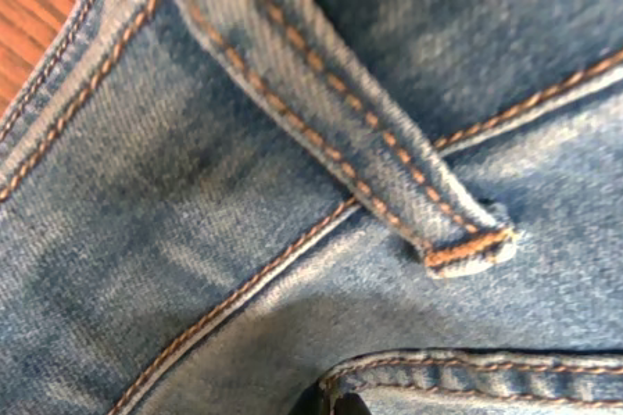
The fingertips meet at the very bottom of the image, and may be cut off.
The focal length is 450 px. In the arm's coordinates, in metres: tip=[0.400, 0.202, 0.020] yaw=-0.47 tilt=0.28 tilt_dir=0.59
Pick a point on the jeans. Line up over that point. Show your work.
Jeans: at (414, 203)
Where the gripper would land: (323, 384)
Offset right in the image ~ 0.014 m
Offset up in the image ~ 0.045 m
Image right, in the arm's axes = (cos(yaw), sin(yaw)) = (cos(-0.47), sin(-0.47)) = (0.892, -0.453)
Image up, in the arm's axes = (-sin(yaw), cos(yaw)) = (0.453, 0.892)
Move = offset right * image right + offset up * image up = 0.014 * (0.892, -0.453) + 0.045 * (0.453, 0.892) = (0.033, 0.034) m
Target = tip + move = (0.400, 0.202) + (0.033, 0.034) = (0.433, 0.236) m
Length of the move = sqrt(0.033**2 + 0.034**2) = 0.047 m
Lined up before moving (within 0.02 m)? 0.047 >= 0.02, so no
